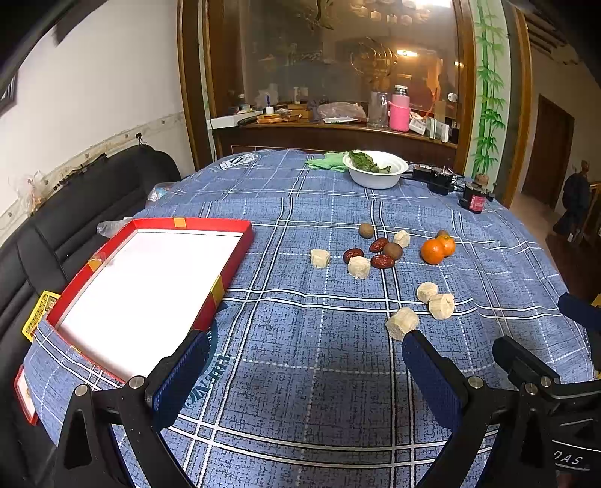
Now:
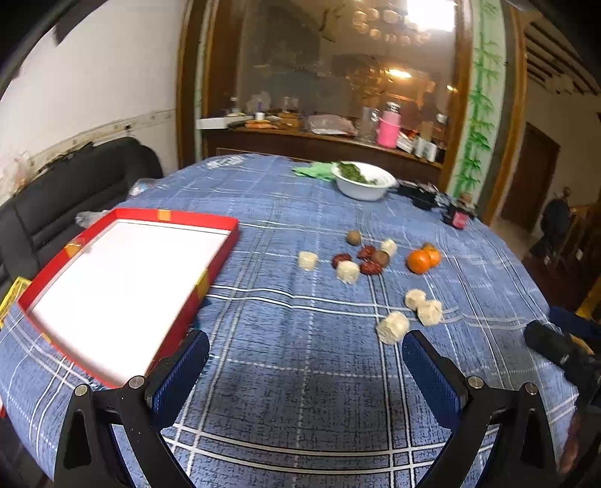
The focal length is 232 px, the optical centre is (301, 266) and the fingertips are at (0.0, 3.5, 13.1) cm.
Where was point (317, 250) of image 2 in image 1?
[329, 246]
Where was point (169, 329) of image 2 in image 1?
[187, 333]
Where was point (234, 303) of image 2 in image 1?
[248, 305]
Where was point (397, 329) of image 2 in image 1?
[404, 325]
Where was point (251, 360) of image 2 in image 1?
[264, 360]
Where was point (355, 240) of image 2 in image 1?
[367, 233]
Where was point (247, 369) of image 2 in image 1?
[260, 369]
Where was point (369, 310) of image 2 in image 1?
[380, 305]
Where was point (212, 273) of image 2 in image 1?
[227, 276]
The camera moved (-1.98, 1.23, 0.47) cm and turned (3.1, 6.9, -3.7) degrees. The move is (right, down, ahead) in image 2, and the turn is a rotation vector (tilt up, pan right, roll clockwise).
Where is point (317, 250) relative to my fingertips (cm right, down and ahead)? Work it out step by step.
Same point in image 1: (329, 246)
Lens distortion: small
Without the rotation = (329, 246) rotated by (-3.1, -6.9, 3.7) degrees = (302, 260)
Shift in x = 302 - 317 = -15 px
Pixels from centre = 302 - 301 = 1 px
Depth = (focal length × move right - pixels from centre × move ahead) / shift = (232 × (-1.98) - 1 × 0.47) / (-15) = (-459.36 - 0.47) / (-15) = -459.83 / (-15) = 30.7 cm
Right of the camera = (x - centre x) × depth / focal length = (317 - 301) × 30.7 / 232 = 2.1 cm
Down from the camera = (y - centre y) × depth / focal length = (250 - 266) × 30.7 / 232 = -2.1 cm
Offset = (right, down, depth) - fingertips = (2.1, -2.1, 30.7) - (0.0, 3.5, 13.1) = (2.1, -5.6, 17.6) cm
Between the fingers? no
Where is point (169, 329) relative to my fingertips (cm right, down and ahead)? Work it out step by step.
Same point in image 1: (187, 333)
Lens distortion: too large to triangulate
Depth by eye ≈ 15.8 cm
Right of the camera ≈ -10.5 cm
Down from the camera ≈ 5.0 cm
Offset = (right, down, depth) - fingertips = (-10.5, 5.0, 15.8) - (0.0, 3.5, 13.1) = (-10.5, 1.5, 2.7) cm
Between the fingers? no
